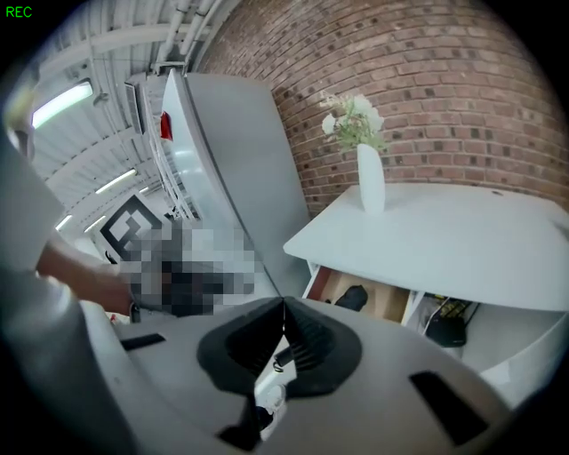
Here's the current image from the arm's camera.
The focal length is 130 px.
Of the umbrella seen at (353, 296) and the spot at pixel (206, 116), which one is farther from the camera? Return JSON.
{"value": "spot at pixel (206, 116)"}
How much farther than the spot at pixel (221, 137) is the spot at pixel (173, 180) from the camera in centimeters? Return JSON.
{"value_cm": 28.7}
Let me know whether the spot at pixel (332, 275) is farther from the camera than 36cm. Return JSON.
{"value": true}
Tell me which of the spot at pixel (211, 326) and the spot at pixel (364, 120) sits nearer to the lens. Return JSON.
{"value": "spot at pixel (211, 326)"}
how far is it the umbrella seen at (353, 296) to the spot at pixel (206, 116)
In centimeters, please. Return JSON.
{"value_cm": 82.2}
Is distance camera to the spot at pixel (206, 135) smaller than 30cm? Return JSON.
{"value": false}
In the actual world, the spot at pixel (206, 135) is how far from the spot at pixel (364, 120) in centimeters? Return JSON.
{"value_cm": 54.6}
